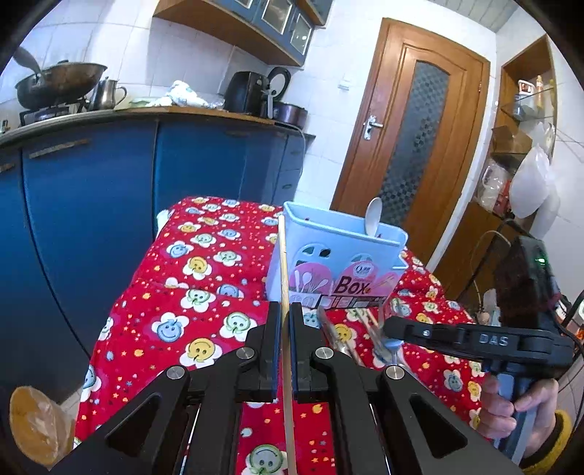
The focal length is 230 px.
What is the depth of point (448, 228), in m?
1.307
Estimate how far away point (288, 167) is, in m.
1.376
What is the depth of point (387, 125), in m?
1.229
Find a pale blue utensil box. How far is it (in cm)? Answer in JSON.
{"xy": [339, 255], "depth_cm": 25.2}
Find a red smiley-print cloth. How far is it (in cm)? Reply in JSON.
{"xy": [204, 263], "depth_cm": 30.4}
